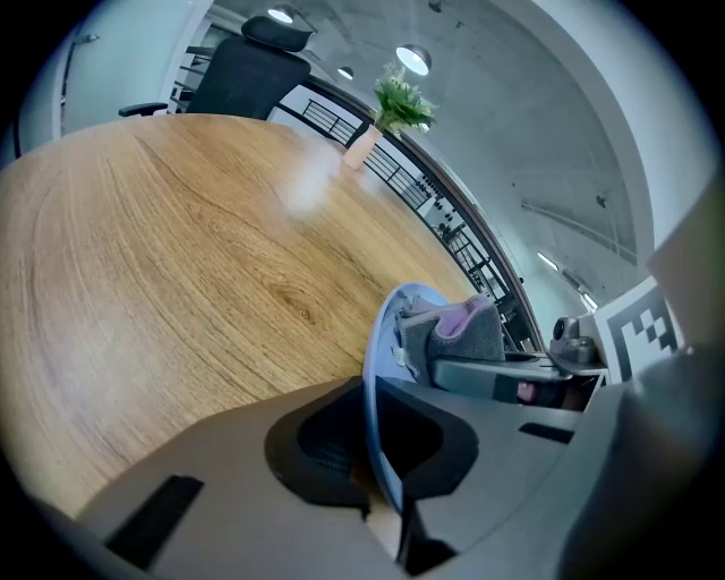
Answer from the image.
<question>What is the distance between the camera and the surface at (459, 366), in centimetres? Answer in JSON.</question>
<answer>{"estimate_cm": 11.2}</answer>
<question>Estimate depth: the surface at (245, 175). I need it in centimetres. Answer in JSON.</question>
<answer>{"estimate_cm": 14.6}</answer>
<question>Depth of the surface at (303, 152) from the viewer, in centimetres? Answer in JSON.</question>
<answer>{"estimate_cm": 27.9}</answer>
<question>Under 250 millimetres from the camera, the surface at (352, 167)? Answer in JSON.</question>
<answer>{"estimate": false}</answer>
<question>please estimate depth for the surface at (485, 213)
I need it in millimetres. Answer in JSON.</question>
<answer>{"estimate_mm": 4323}</answer>
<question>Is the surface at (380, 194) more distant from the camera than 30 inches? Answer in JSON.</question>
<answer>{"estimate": false}</answer>
